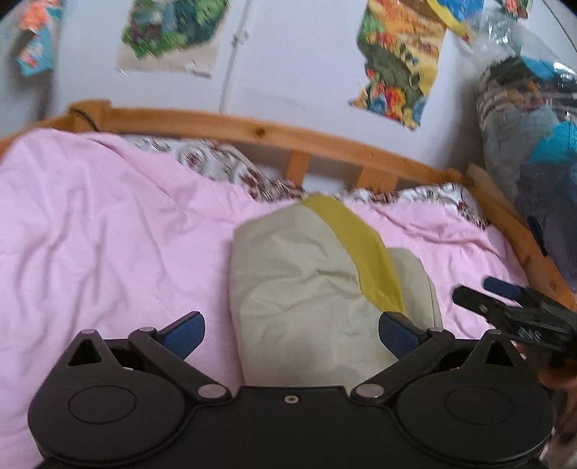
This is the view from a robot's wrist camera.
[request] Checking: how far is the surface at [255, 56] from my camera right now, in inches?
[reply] 20.6 inches
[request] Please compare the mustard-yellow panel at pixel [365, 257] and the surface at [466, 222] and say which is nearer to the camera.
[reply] the mustard-yellow panel at pixel [365, 257]
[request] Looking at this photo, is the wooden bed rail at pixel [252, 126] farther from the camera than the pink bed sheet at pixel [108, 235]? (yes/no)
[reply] yes
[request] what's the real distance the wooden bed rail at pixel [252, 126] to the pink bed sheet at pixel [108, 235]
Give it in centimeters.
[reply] 40.5 centimeters
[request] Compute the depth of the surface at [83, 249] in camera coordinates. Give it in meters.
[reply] 0.246 meters
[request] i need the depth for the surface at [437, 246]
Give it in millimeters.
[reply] 530 millimeters
